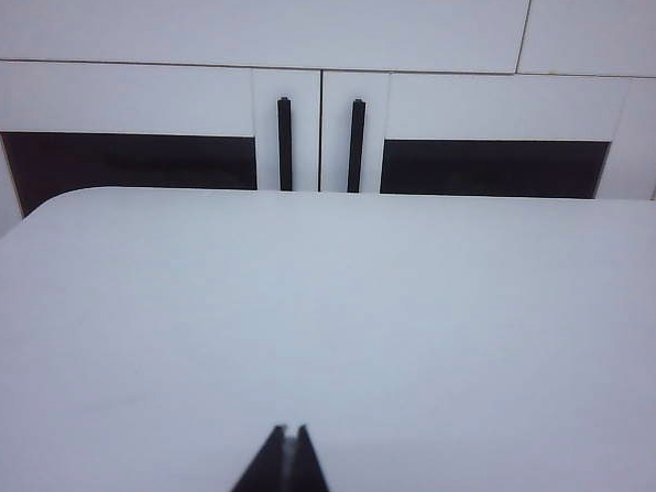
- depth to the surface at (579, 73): 0.52 meters
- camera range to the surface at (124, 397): 0.27 meters
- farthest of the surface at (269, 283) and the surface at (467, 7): The surface at (467, 7)
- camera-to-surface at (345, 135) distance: 0.54 meters
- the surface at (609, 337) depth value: 0.33 meters
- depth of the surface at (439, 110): 0.53 meters
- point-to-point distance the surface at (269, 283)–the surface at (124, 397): 0.13 meters
